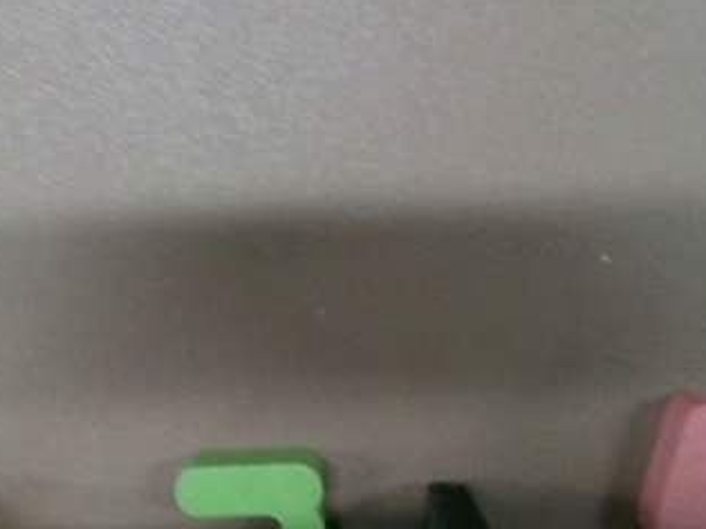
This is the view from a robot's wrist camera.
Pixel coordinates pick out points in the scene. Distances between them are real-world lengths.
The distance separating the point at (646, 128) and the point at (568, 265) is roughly 1.0 inches.
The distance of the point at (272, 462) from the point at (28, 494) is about 1.7 inches.
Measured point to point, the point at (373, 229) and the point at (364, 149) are 0.5 inches apart.
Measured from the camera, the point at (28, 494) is 5.9 inches away.
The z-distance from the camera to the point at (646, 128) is 5.9 inches.
